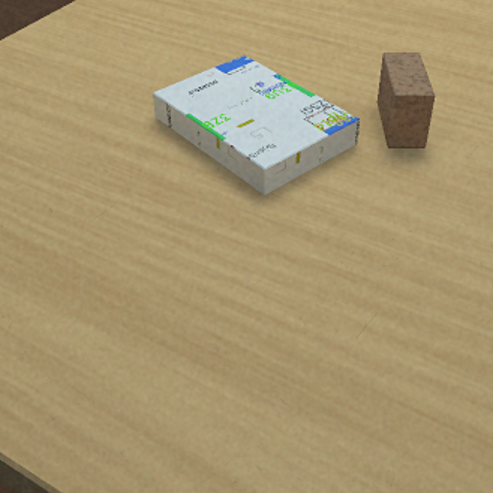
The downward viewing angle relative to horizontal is 43 deg.
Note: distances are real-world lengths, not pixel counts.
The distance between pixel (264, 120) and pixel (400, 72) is 9.7 cm.
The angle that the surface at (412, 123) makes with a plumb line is 0 deg.
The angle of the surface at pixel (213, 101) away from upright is 90 deg.
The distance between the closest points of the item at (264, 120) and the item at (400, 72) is 2.0 cm.
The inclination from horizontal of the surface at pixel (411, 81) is 0 deg.
